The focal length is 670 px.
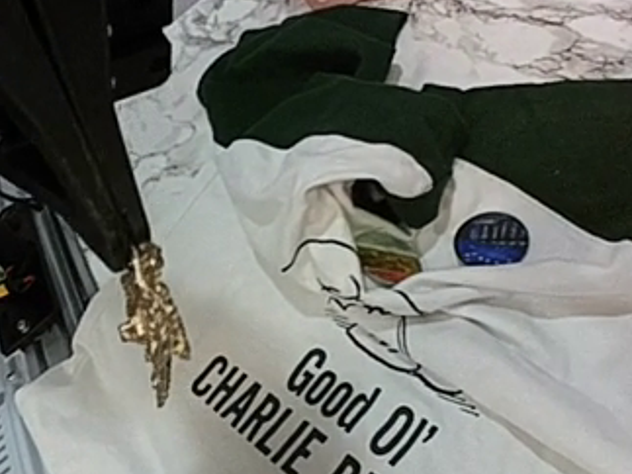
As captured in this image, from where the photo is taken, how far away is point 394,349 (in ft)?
1.217

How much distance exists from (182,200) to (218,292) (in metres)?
0.106

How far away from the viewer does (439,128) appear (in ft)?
1.292

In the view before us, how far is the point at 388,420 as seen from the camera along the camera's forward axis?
1.145 feet

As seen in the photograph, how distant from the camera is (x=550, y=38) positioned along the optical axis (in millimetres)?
451

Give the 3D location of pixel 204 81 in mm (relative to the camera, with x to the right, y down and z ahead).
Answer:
(-94, -134, 557)

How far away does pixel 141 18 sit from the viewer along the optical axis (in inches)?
7.97

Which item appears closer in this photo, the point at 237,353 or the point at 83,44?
the point at 83,44

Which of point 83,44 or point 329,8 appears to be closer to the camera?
point 83,44

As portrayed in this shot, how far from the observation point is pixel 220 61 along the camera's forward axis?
1.881 feet

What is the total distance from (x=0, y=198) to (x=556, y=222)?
53.8 centimetres

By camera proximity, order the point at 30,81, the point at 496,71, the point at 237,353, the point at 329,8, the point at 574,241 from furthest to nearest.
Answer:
1. the point at 329,8
2. the point at 496,71
3. the point at 237,353
4. the point at 574,241
5. the point at 30,81

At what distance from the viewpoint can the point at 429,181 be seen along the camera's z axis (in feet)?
1.218

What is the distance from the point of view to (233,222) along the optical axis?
48.6 centimetres

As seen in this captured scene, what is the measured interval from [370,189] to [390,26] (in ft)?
0.674

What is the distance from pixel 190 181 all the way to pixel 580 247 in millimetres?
317

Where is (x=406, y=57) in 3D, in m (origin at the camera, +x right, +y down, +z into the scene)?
(0.073, -0.138, 0.509)
